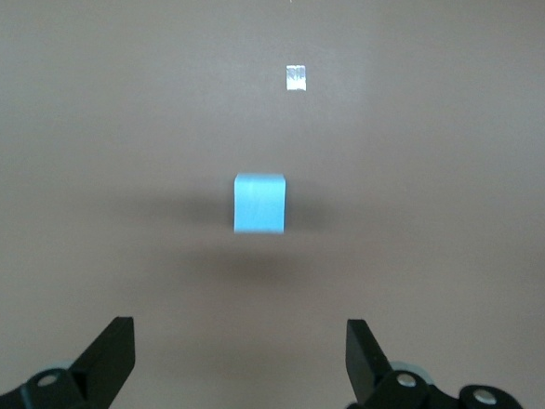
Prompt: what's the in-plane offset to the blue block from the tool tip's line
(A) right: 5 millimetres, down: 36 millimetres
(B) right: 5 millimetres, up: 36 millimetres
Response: (B)

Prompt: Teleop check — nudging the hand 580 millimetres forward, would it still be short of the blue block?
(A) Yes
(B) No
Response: (B)

